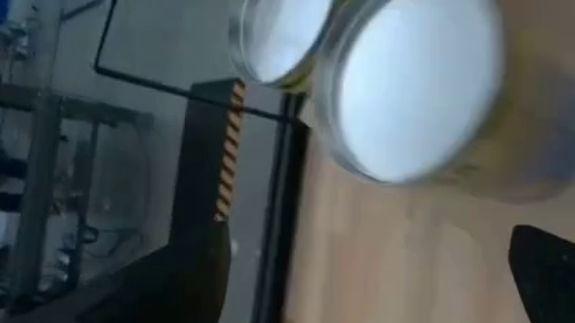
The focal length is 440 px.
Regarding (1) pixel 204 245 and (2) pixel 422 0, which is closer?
(1) pixel 204 245

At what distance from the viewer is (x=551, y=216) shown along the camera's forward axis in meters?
0.176

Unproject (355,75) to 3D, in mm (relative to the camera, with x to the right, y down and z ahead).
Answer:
(22, -28, 142)

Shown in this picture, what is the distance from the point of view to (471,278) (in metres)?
0.238

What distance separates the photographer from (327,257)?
0.318 m

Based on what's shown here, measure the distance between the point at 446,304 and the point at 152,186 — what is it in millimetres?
2041

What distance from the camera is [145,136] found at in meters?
2.279

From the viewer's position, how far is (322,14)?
0.154 m

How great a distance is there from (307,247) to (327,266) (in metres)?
0.025

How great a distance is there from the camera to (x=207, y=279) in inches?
3.56

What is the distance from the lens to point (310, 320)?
32.3 cm

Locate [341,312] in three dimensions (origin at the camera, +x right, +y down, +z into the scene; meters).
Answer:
(0.038, 0.105, 0.303)

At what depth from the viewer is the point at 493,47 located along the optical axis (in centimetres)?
10.6

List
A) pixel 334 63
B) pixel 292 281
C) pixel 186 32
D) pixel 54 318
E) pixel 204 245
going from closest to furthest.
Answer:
pixel 54 318
pixel 204 245
pixel 334 63
pixel 292 281
pixel 186 32

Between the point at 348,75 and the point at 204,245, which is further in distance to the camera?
the point at 348,75

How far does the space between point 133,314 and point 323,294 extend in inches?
10.49

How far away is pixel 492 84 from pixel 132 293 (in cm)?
9.2

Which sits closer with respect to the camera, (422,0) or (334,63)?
(422,0)

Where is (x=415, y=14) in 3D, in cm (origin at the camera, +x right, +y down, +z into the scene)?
(3.8, -4.3, 12.7)

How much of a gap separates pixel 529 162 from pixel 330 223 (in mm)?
161

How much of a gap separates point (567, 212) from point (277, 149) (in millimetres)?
220

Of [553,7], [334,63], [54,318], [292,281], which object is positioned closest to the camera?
[54,318]

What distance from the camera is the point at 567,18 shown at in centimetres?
18.3
